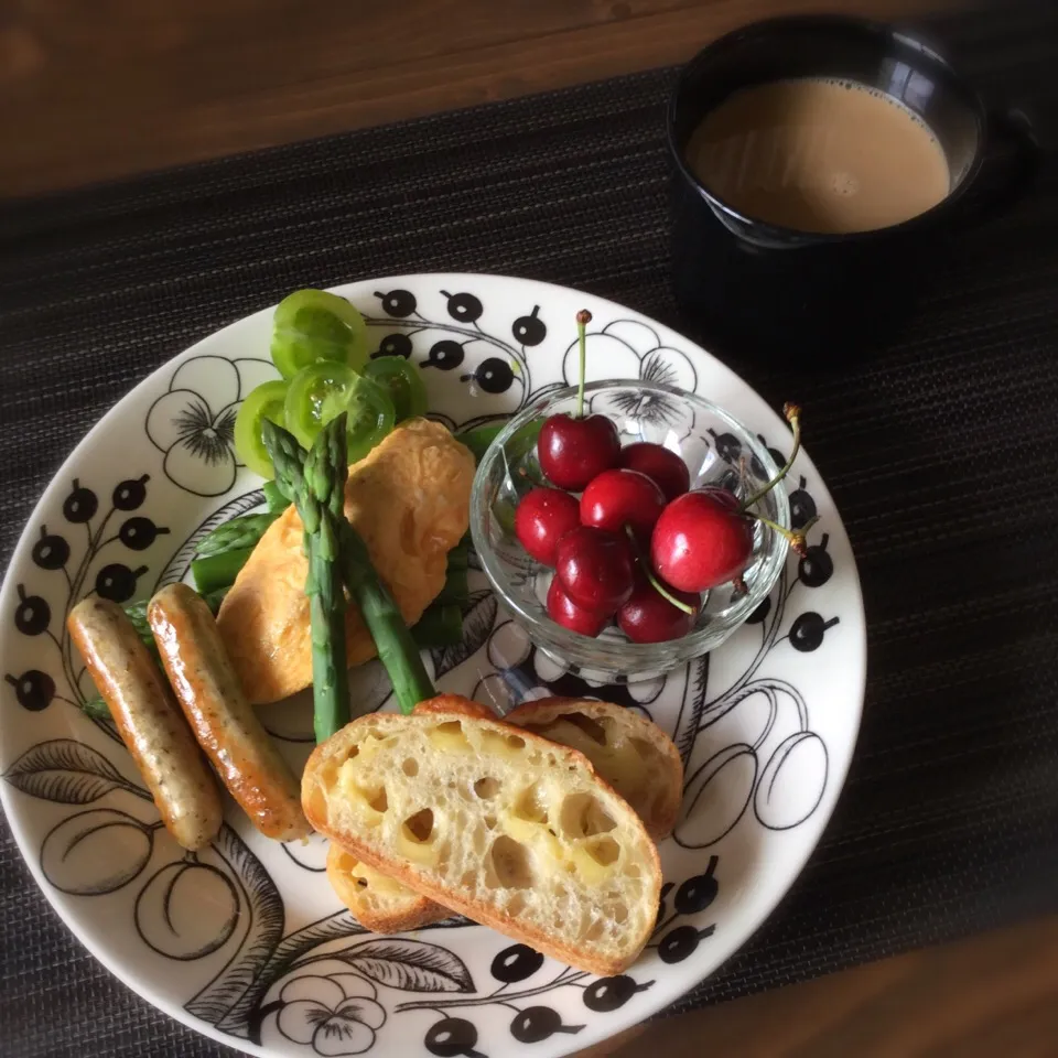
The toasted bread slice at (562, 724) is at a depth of 422 mm.
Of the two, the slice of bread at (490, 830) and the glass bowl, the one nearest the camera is the slice of bread.
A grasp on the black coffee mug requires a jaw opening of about 97 mm.
